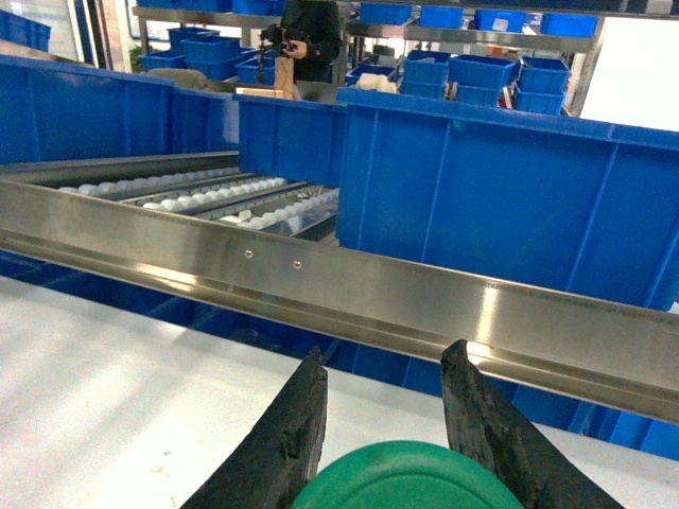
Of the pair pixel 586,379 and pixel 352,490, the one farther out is pixel 586,379.
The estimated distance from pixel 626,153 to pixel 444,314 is 8.0 in.
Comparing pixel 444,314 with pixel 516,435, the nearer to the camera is pixel 516,435.
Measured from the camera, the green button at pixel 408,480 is 2.6 in away.
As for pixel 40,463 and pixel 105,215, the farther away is pixel 105,215.
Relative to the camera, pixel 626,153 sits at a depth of 13.6 in.
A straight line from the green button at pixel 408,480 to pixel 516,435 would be 0.8 in long.
